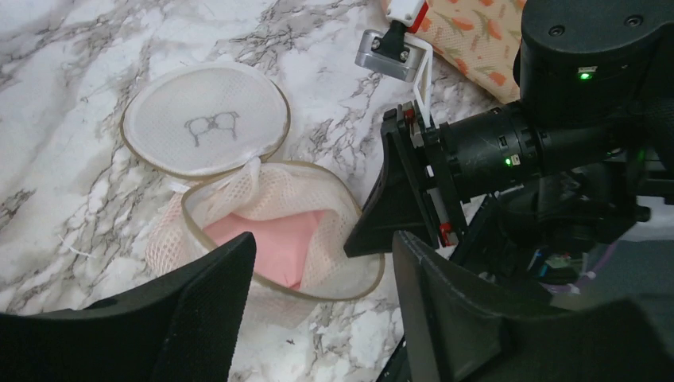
depth margin the point at (492, 50) over the point at (446, 209) ... 20.0 centimetres
the point at (219, 212) depth value ... 28.5 centimetres
3D dist the point at (360, 274) to the point at (446, 209) ... 9.7 centimetres
closer: the point at (52, 29) or the point at (389, 175) ... the point at (389, 175)
the point at (392, 321) depth ... 36.3 centimetres
